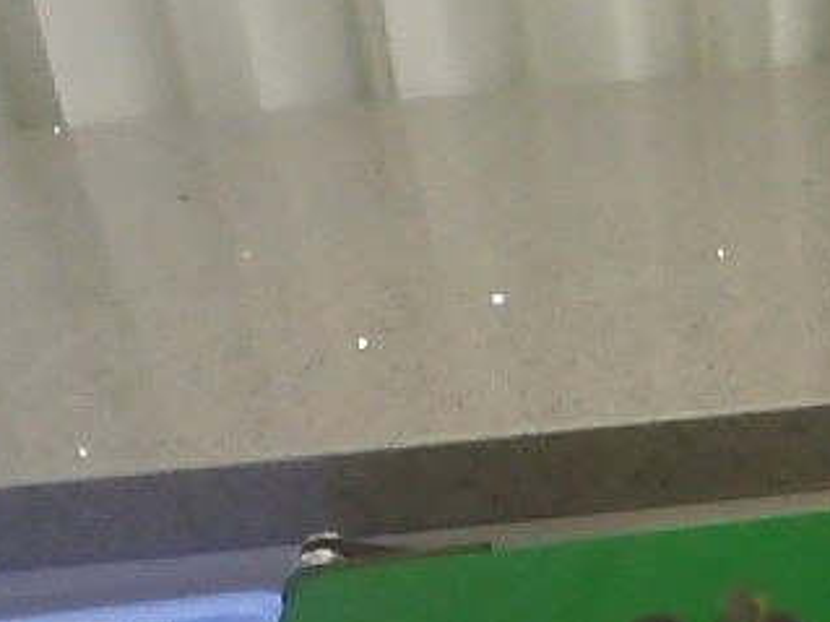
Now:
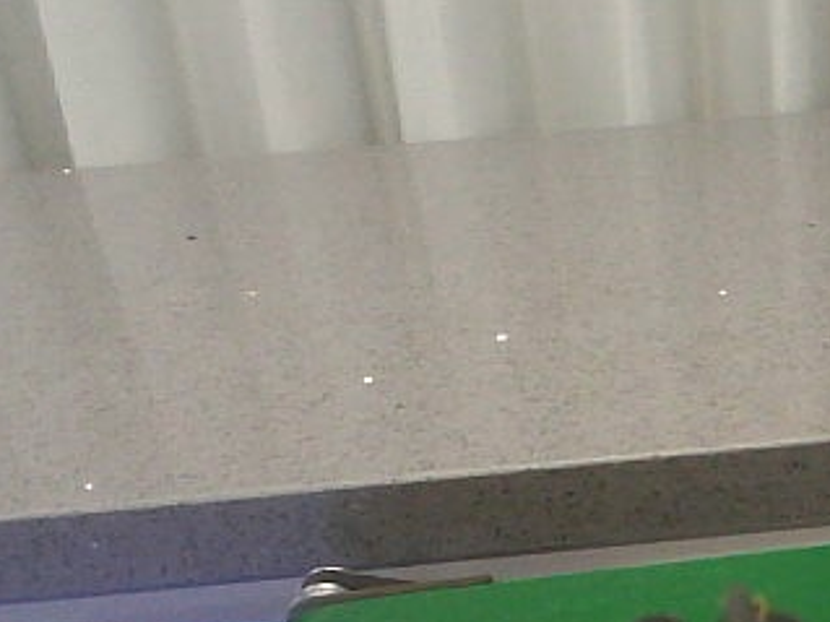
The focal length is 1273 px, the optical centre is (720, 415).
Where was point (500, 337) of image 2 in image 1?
[497, 298]
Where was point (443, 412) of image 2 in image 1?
[439, 377]
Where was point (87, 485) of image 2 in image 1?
[80, 451]
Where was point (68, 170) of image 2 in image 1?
[60, 129]
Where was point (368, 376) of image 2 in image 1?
[363, 338]
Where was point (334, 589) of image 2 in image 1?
[331, 556]
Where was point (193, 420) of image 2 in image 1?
[187, 385]
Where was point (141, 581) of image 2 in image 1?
[137, 549]
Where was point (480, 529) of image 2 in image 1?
[477, 495]
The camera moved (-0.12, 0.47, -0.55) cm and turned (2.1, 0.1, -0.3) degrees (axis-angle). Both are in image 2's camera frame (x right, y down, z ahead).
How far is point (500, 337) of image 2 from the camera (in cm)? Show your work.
Same point in image 1: (497, 298)
Lens distortion: small
Corrected for the turn = (497, 298) rotated by (-2.1, -0.1, 0.3) degrees = (496, 344)
Parallax in y = 344 - 337 = 7 px, too small to triangulate
Depth ~ 67.7 cm
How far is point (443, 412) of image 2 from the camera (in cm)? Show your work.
Same point in image 1: (439, 377)
Lens distortion: small
Corrected for the turn = (439, 377) rotated by (-2.1, -0.1, 0.3) degrees = (437, 422)
Parallax in y = 422 - 412 = 10 px
Pixels from centre = 422 - 415 = 7 px
Depth = (focal length * move down - pixels from centre * move ahead) / parallax = (1273 * 0.47 - 7 * (-0.55)) / 10 = (598.31 - (-3.85)) / 10 = 602.16 / 10 = 60.2 cm
